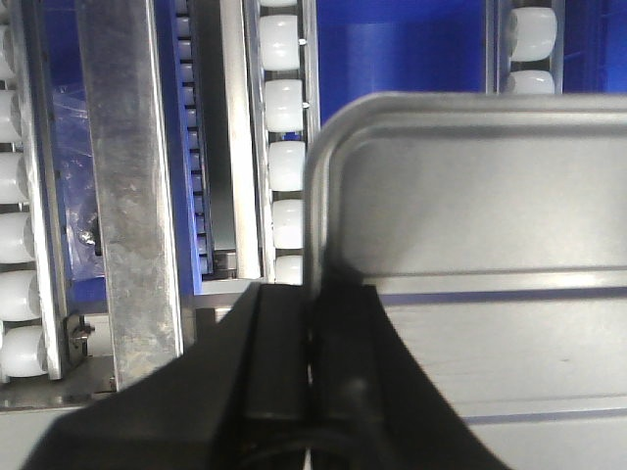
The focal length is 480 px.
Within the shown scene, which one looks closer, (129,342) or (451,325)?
(451,325)

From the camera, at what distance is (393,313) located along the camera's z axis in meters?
0.129

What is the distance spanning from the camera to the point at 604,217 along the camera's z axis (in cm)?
12.6

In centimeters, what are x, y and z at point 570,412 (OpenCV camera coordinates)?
(7.9, 5.8, 14.2)

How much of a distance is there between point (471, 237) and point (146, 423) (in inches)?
3.62

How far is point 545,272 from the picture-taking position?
0.422 feet

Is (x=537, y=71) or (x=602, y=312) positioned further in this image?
(x=537, y=71)

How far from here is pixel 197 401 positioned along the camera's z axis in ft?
0.215

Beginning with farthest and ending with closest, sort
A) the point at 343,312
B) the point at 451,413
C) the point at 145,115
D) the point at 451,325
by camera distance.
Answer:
the point at 145,115
the point at 451,325
the point at 343,312
the point at 451,413

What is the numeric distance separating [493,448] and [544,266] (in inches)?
2.25

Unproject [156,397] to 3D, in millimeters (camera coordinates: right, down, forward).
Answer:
(-20, 25, 66)

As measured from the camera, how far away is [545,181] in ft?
0.399

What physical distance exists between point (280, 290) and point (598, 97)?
0.282 feet

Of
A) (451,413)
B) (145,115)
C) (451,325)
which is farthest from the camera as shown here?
(145,115)

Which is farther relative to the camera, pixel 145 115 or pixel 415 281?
pixel 145 115

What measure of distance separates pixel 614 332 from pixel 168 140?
0.694ft

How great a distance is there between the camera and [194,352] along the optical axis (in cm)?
8.1

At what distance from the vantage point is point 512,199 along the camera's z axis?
122mm

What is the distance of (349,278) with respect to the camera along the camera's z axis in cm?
12.0

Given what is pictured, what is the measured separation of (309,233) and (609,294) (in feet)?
0.283

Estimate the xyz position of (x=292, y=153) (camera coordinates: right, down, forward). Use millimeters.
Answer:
(-5, -35, 282)

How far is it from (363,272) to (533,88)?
8.43 inches

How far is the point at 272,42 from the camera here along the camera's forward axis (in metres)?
0.274
